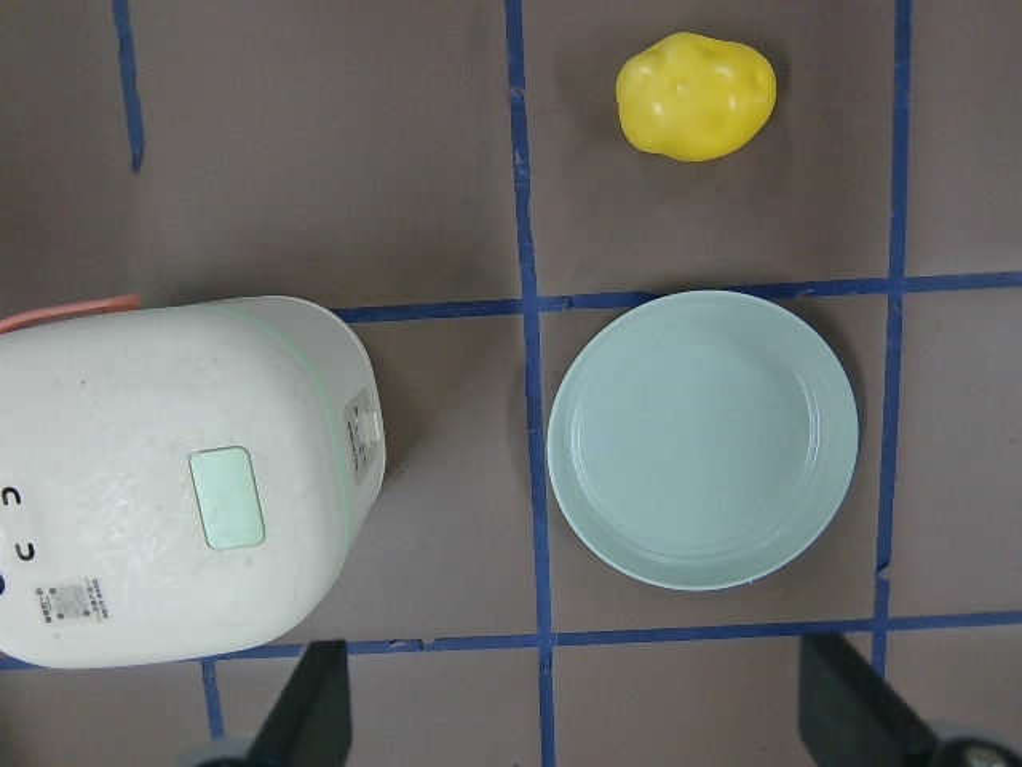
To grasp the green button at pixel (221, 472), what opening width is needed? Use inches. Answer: 1.0
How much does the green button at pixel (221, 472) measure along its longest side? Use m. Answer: 0.044
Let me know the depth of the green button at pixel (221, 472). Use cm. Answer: 31.8
